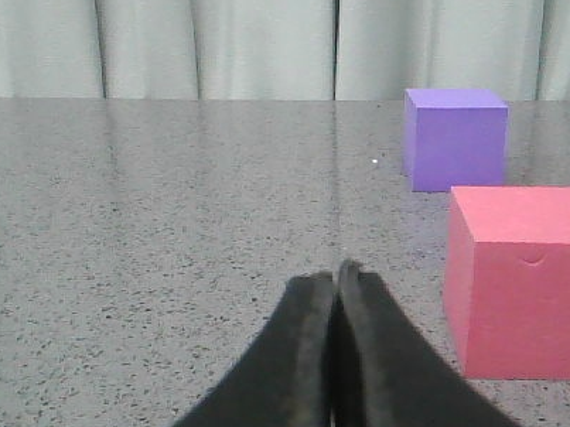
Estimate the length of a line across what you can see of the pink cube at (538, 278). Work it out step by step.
Physical span ≈ 8.0 cm
Endpoints: (537, 378), (540, 188)
Span in pixels = √((540 − 537)² + (378 − 188)²) = 190 px
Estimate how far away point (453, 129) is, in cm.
45.7
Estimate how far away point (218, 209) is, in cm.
43.9
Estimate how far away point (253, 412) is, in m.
0.075
